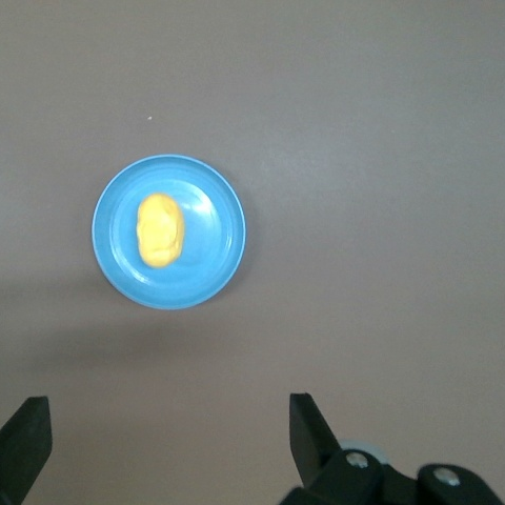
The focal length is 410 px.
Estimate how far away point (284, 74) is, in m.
0.520
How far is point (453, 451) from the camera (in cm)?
54.9
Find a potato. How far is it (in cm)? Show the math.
Pixel: (160, 230)
Endpoints: (160, 193), (160, 267)
Size in the image = 267 − 193 = 74 px
Real size ≈ 9.2 cm
Depth = focal length × real size / size in the image = 410 × 9.2 / 74 = 51.0 cm
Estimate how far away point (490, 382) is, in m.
0.540
